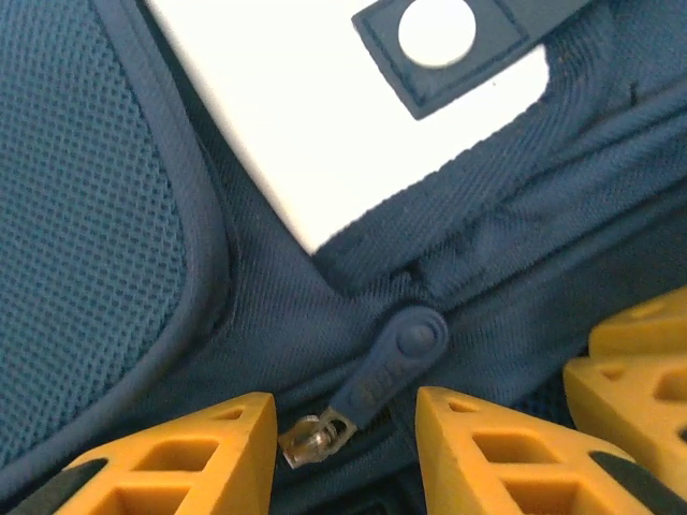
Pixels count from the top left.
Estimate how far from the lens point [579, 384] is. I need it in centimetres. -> 8.2 cm
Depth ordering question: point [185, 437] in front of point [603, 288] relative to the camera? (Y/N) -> Y
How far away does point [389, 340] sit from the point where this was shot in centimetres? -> 8.3 cm
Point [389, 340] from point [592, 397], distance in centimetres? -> 3.9 cm
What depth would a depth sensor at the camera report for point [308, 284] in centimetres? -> 8.7 cm
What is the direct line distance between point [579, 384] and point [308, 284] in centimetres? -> 5.8 cm
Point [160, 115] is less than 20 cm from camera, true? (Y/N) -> Y
